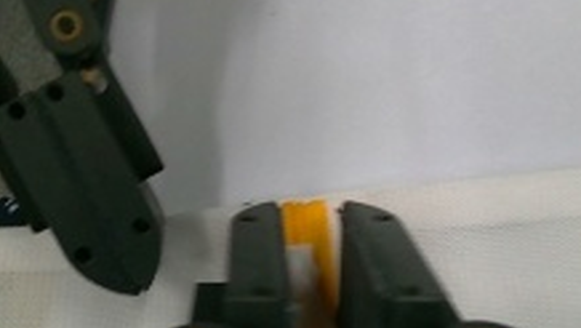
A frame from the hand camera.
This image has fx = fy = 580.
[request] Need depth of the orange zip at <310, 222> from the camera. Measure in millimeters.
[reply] 106
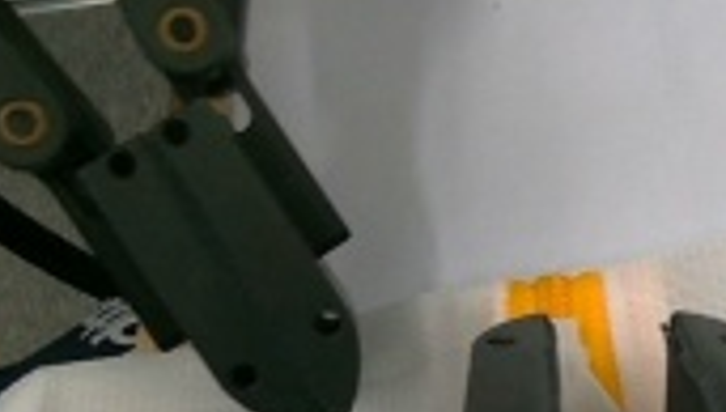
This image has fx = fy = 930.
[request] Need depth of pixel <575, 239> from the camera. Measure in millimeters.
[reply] 133
